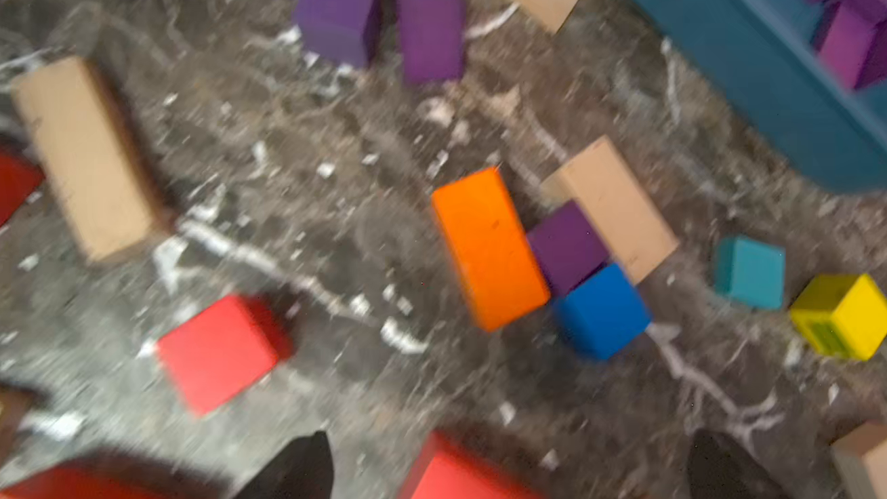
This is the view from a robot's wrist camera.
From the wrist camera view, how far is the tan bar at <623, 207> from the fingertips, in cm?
13.5 centimeters
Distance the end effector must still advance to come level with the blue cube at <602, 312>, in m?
0.094 meters
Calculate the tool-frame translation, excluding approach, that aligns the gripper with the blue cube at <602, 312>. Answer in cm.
4.1 centimeters to the right, 3.9 centimeters down
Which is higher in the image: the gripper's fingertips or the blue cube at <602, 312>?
the blue cube at <602, 312>
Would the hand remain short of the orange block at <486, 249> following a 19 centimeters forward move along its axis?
no
